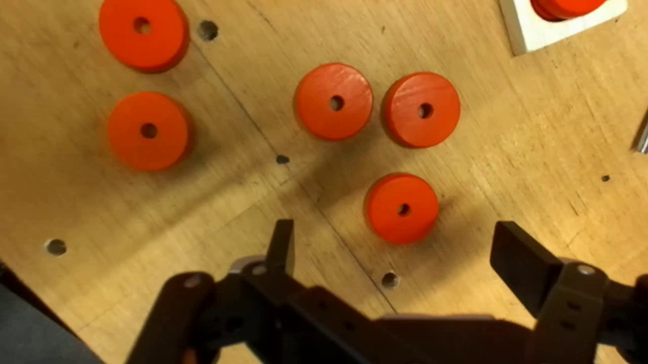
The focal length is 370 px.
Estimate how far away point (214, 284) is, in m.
0.110
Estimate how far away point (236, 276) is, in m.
0.119
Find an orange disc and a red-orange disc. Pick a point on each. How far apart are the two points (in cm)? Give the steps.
Orange disc: pixel (334, 95), depth ≈ 17.4 cm
Red-orange disc: pixel (421, 99), depth ≈ 17.9 cm
Offset across the image ≈ 4.2 cm
Depth offset = 17.9 − 17.4 = 0.5 cm
Distance = √(offset across the image² + depth offset²) = √(4.2² + 0.5²) = 4.2 cm
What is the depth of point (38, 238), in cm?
18.3
